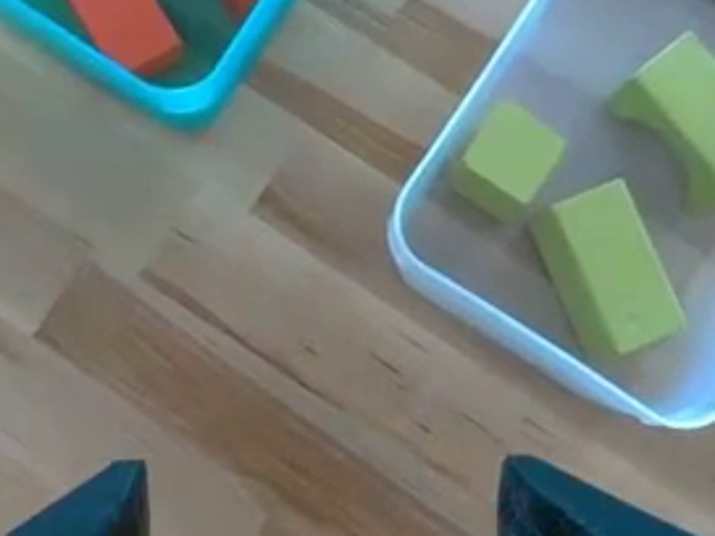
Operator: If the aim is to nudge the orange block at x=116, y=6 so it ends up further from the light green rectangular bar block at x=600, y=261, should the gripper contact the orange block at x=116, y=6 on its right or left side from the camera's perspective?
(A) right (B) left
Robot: A
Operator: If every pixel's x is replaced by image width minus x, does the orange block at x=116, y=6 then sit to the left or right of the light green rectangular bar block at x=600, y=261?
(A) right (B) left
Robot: A
